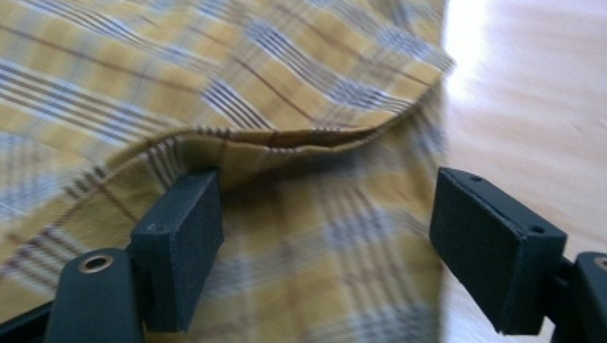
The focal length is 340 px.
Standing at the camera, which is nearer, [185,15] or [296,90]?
[296,90]

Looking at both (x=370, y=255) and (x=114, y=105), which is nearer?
(x=370, y=255)

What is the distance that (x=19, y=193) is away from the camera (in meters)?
0.12

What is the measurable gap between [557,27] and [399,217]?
0.20m

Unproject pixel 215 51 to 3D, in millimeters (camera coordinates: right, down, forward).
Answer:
(-41, -57, 161)

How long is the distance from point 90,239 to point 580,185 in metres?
0.18

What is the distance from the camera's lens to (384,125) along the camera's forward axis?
0.375 feet

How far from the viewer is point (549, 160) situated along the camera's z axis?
15.1 centimetres

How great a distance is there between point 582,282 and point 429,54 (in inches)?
4.11

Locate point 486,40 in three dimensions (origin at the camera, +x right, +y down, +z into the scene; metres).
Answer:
(0.104, -0.075, 0.196)

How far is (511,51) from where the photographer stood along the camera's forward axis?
192 mm

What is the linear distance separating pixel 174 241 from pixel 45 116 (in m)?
0.11

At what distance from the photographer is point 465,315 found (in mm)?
112

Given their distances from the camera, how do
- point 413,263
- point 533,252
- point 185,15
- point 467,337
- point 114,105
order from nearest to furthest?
point 533,252 < point 413,263 < point 467,337 < point 114,105 < point 185,15

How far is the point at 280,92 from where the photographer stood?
0.14 meters

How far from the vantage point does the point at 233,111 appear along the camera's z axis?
0.444 feet

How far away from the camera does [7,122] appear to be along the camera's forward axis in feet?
0.44

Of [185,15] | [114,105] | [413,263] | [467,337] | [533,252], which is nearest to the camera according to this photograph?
[533,252]

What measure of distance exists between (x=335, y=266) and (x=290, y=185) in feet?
0.09

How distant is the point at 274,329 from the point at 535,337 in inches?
2.71

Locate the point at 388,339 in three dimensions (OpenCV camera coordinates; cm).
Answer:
(2.0, 4.0, 8.3)

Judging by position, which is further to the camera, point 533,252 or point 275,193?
point 275,193

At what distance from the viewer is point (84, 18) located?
156 mm
